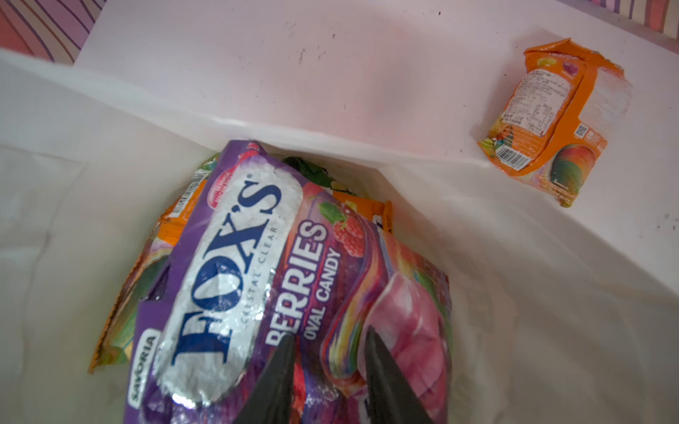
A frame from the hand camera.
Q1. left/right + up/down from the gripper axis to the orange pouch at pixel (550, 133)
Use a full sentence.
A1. The sideways and vertical offset from the gripper's axis to the orange pouch at pixel (550, 133) is 24.7 centimetres to the right and 4.2 centimetres up.

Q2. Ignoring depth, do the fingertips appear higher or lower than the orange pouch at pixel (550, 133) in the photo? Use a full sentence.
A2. The fingertips are lower in the photo.

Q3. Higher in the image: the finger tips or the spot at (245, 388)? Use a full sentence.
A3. The finger tips are higher in the image.

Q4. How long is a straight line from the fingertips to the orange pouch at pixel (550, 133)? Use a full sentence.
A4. The orange pouch at pixel (550, 133) sits 32.2 centimetres from the gripper's fingertips.

